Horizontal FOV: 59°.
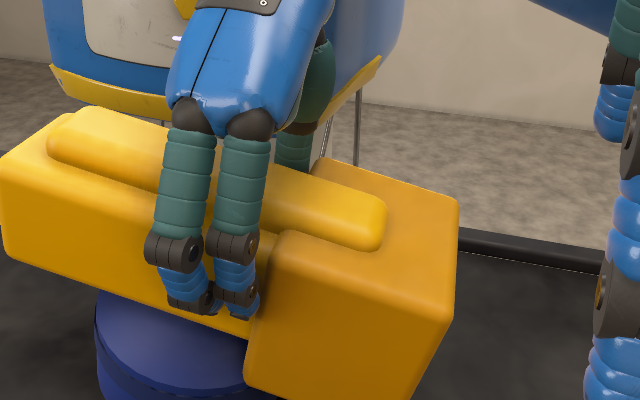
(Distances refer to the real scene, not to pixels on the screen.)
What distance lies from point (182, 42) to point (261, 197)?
0.07m

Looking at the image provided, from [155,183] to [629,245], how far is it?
0.669 ft

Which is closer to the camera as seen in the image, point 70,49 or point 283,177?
point 283,177

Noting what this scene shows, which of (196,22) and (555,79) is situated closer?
(196,22)

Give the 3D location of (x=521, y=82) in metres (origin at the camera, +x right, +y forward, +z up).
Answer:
(0.945, 2.655, 0.551)

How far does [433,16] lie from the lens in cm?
261.1

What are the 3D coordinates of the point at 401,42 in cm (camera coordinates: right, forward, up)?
(39.0, 271.2, 75.4)

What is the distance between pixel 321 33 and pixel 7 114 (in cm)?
291.5

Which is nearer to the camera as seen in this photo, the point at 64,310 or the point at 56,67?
the point at 64,310

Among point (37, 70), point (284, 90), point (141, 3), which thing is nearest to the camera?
point (284, 90)

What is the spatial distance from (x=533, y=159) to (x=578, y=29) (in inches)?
24.10

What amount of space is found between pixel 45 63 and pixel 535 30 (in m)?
2.71

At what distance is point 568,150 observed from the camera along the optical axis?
2506 mm

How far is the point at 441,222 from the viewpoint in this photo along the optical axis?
0.27m

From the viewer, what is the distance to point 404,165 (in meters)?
2.36

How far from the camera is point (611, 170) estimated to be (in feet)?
7.73

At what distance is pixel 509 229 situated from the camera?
1977 mm

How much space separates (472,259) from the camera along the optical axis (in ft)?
1.47

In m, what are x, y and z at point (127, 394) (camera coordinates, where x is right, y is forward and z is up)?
(-0.096, 0.284, -0.097)

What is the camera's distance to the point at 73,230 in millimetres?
253

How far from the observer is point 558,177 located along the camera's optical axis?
7.538 feet

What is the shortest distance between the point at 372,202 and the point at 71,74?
0.42 meters

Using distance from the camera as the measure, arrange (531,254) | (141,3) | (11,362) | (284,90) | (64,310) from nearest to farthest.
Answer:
1. (284,90)
2. (11,362)
3. (64,310)
4. (531,254)
5. (141,3)
